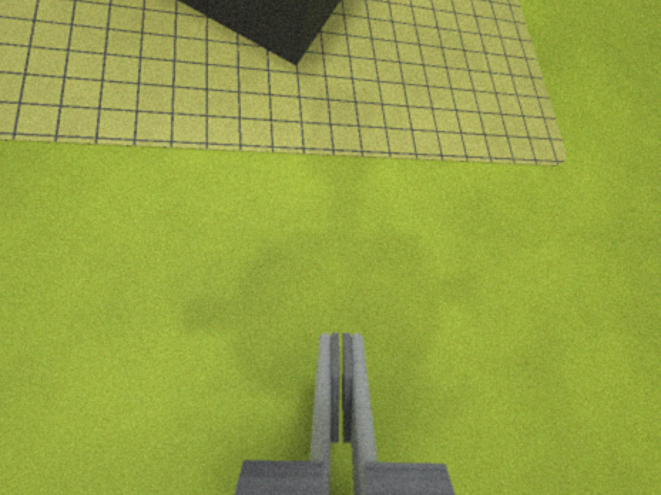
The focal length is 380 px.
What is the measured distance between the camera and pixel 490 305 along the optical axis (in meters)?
0.19

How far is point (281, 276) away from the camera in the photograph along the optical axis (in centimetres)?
17.2

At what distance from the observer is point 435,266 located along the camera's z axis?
0.19 metres

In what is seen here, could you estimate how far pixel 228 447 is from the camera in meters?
0.15

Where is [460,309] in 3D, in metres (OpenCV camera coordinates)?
(0.065, 0.031, 0.188)

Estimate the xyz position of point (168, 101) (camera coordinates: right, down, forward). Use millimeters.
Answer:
(-78, -71, 185)

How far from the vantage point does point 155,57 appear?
19.1 centimetres

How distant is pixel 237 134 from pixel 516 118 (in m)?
0.17

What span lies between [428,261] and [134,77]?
6.68 inches

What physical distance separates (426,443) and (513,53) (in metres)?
0.25

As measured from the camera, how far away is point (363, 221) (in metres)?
0.19

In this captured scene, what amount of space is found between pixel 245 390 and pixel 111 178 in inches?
4.30

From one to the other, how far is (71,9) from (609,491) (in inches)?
13.62

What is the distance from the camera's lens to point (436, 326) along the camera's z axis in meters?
0.18

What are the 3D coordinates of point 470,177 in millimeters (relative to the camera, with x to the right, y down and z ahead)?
(80, -40, 216)

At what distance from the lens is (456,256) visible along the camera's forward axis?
19.7 centimetres

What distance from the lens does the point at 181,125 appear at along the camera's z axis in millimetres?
183

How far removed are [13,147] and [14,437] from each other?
116 millimetres
